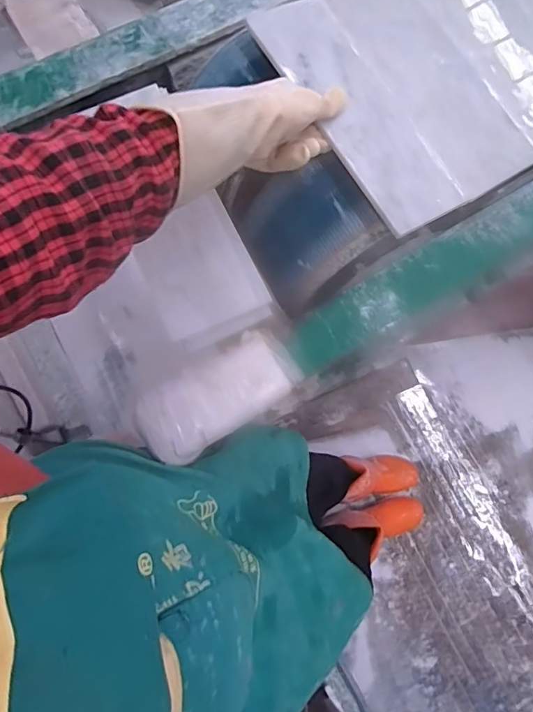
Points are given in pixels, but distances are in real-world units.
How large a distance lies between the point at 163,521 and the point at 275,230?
339mm

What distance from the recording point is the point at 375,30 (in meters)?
0.540

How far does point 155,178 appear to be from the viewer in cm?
35.7

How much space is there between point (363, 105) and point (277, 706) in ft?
2.108

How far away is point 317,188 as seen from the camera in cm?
53.3

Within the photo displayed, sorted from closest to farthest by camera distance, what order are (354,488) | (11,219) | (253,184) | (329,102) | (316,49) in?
(11,219), (329,102), (316,49), (253,184), (354,488)

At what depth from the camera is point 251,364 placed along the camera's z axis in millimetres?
486

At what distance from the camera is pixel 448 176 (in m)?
0.496

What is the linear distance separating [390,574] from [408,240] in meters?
0.878

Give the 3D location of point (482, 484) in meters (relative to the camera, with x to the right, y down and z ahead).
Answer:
(0.533, 0.317, 1.134)

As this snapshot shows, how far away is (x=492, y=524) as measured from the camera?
111.8 cm

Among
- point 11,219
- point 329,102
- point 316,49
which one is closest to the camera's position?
point 11,219

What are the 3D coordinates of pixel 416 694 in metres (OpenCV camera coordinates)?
(0.342, 0.763, 1.058)

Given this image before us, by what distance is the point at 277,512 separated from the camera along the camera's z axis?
0.610 m

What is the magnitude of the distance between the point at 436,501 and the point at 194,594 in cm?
90.4

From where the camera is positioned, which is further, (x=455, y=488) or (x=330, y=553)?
(x=455, y=488)

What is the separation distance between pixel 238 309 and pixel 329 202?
158 millimetres

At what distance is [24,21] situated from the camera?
2.261ft

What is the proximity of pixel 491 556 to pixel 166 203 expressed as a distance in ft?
3.704

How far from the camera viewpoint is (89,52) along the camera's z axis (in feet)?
1.902

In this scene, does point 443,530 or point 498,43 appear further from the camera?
point 443,530

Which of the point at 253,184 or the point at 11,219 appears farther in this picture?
the point at 253,184

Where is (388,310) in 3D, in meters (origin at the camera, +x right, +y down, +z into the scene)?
(0.131, -0.048, 0.500)
